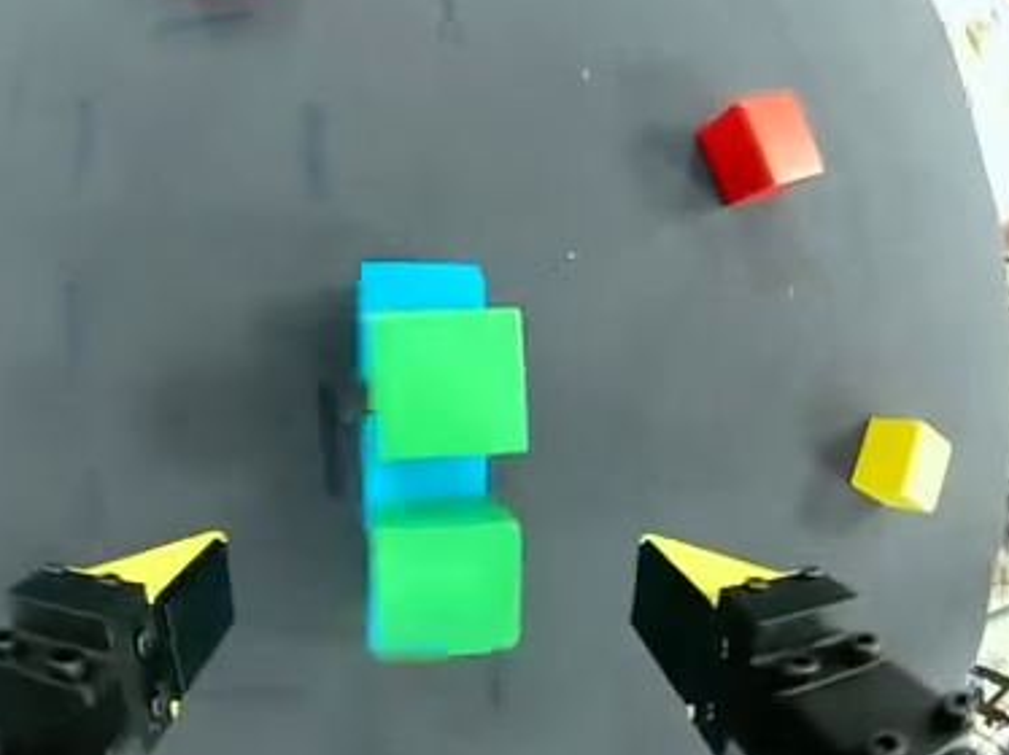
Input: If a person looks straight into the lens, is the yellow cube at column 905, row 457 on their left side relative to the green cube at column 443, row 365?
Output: yes
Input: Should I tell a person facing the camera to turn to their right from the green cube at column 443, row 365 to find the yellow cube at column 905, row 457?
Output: no
